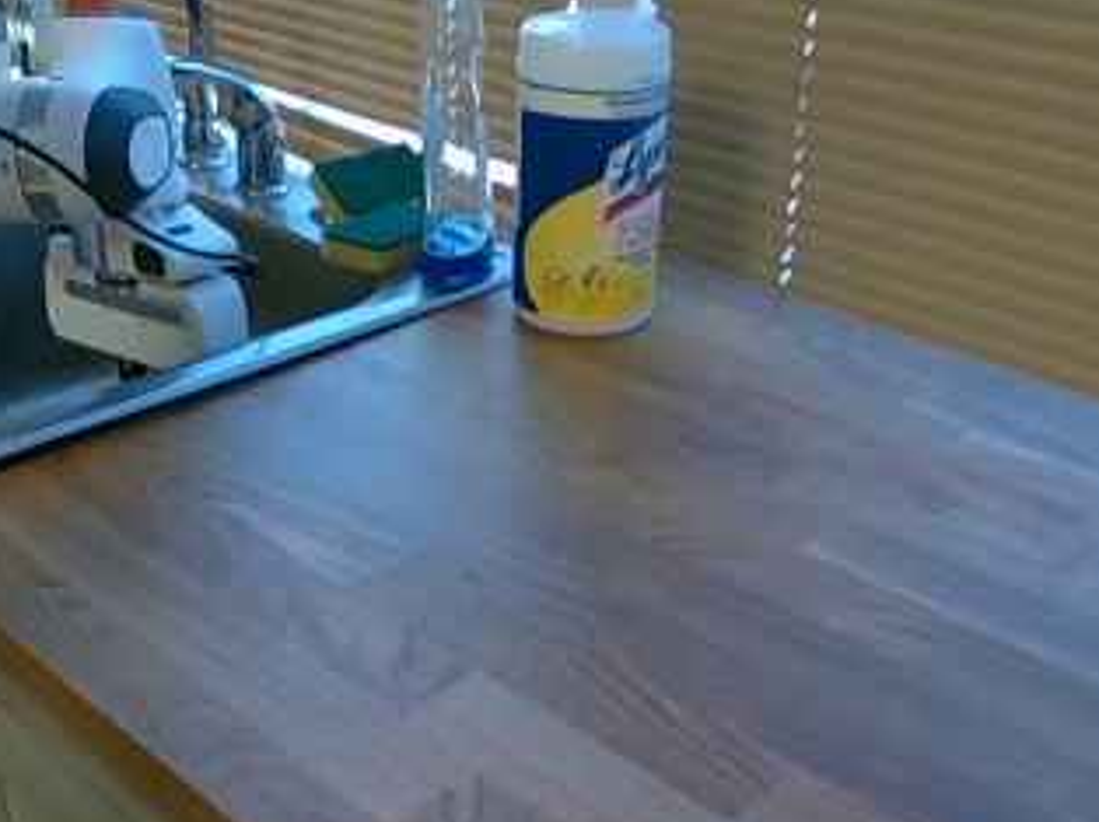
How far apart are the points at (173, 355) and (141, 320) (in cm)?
3.9
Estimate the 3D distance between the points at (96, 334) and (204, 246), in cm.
14.8
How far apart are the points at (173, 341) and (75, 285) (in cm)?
12.0
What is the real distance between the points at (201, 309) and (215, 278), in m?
0.032
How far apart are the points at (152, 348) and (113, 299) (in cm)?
5.3
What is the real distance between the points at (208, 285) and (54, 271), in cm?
17.1
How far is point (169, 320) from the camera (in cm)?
101.6
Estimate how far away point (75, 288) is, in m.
1.081
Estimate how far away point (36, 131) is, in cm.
87.1
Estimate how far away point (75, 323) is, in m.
1.094
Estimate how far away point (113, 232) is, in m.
0.983
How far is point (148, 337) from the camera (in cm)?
103.7
